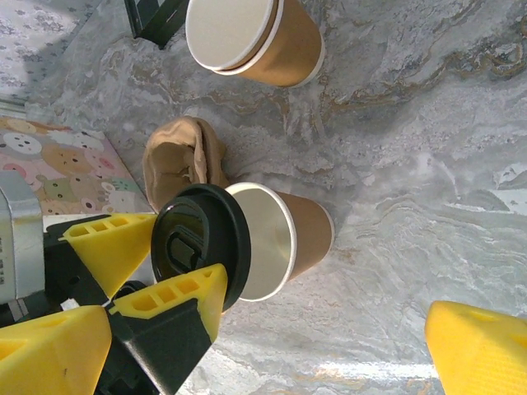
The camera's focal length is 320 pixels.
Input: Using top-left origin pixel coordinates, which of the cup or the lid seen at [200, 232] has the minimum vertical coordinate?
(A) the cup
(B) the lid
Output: A
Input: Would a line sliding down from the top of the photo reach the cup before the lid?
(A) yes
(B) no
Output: A
